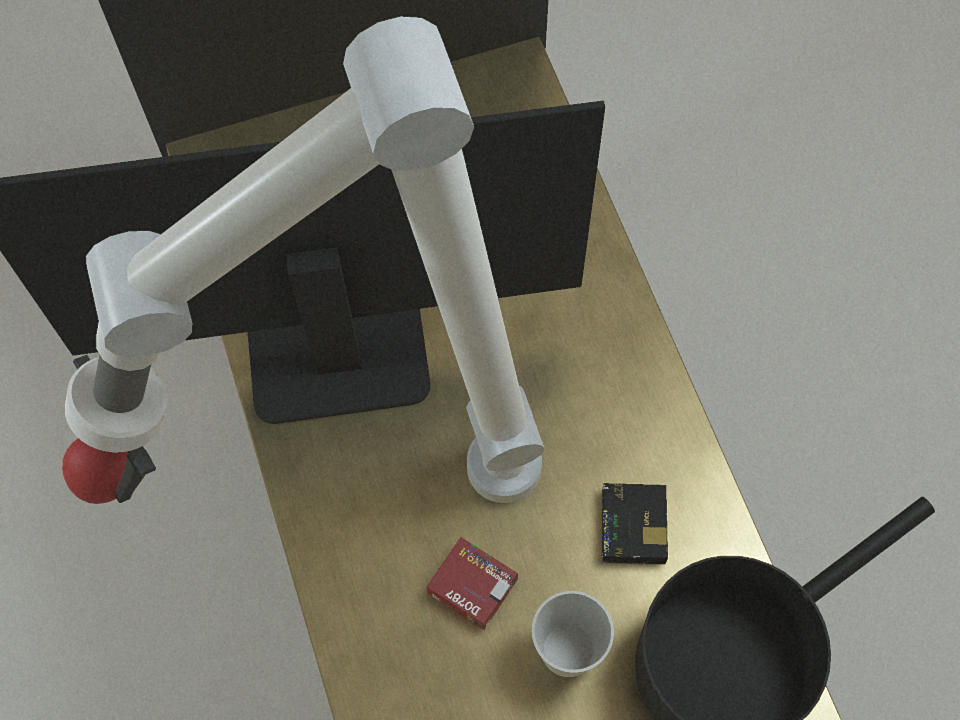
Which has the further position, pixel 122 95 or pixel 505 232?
pixel 122 95

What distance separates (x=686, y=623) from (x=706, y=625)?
0.02 m

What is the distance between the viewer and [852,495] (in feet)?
8.17

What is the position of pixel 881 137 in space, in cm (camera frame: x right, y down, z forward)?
(82.9, -45.9, 280.2)

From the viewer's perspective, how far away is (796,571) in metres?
2.43

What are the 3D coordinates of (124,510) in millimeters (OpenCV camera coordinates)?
(-652, 276, 2488)

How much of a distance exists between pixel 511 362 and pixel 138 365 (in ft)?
1.26

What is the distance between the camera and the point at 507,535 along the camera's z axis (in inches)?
63.55

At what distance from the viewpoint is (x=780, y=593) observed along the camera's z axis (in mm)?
1522

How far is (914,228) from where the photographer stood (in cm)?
271.4

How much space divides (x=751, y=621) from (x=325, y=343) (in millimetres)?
593

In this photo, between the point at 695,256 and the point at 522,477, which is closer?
the point at 522,477

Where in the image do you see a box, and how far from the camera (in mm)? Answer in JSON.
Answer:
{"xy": [634, 523], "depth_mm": 1591}

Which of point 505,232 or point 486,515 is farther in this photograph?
point 486,515

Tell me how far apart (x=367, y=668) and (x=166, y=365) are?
1.21m

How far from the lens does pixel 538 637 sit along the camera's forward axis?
150.6 centimetres

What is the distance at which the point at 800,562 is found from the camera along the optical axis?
2.44 meters

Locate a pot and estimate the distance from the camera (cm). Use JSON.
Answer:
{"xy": [746, 634], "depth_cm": 156.0}

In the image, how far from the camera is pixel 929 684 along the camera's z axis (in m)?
2.35
